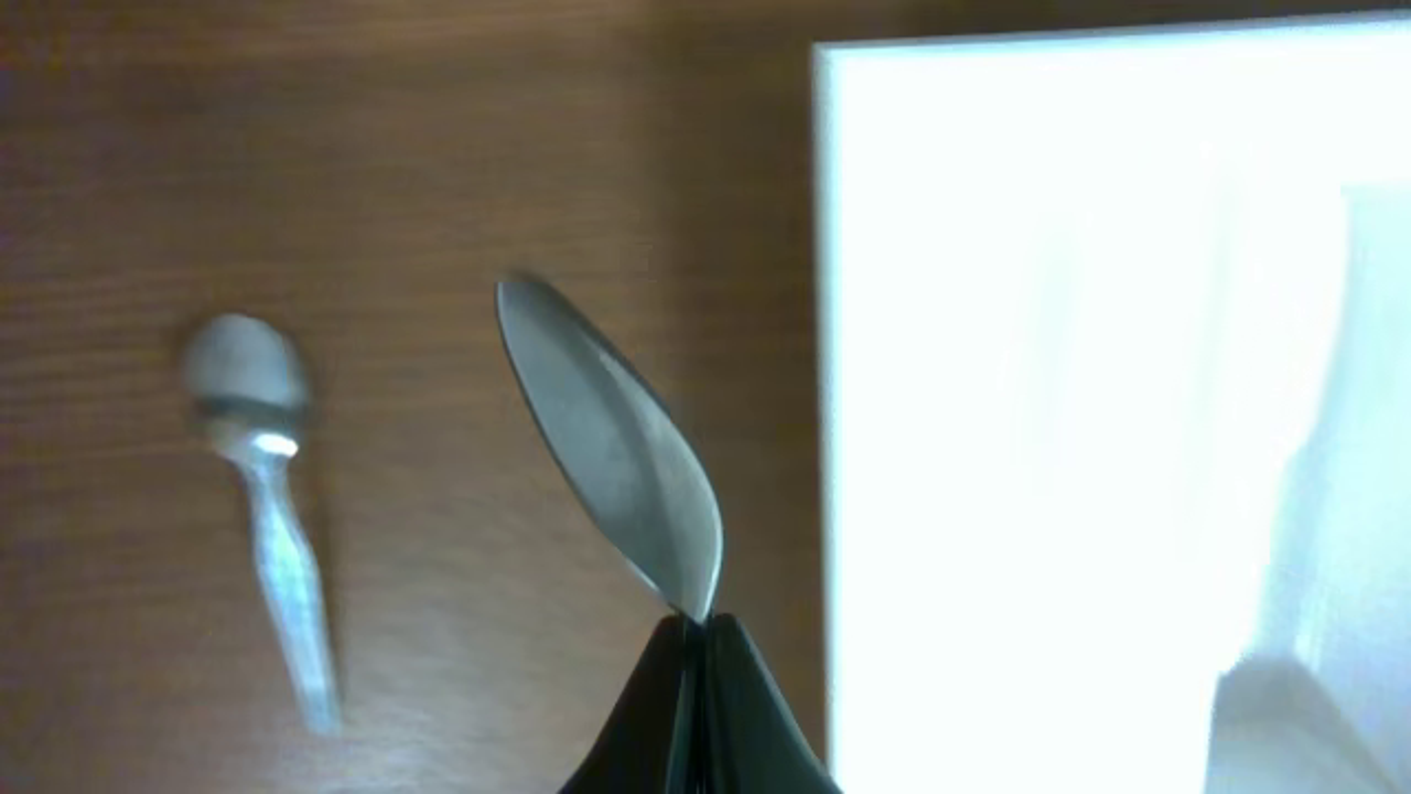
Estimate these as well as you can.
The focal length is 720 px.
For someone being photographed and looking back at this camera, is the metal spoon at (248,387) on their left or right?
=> right
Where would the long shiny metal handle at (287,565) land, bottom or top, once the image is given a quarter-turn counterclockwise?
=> bottom
